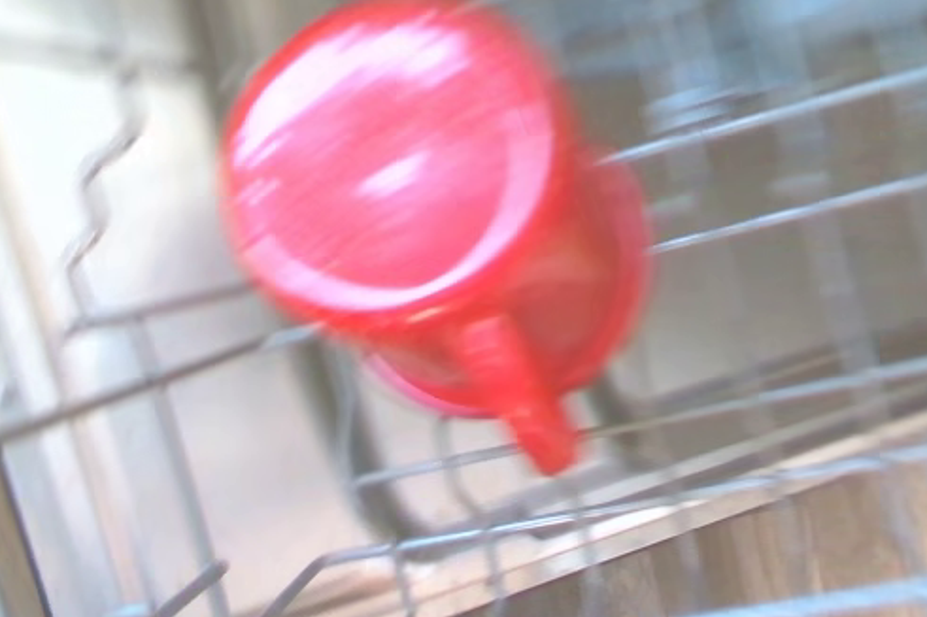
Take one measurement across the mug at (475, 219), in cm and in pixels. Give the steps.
Actual size: about 11.2 cm
Edges: (259, 70), (630, 327)
Size in pixels = sqrt((630 - 259)^2 + (327 - 70)^2) = 451 px
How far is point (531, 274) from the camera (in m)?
0.25
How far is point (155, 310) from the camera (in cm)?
45.9
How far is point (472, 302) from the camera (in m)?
0.25
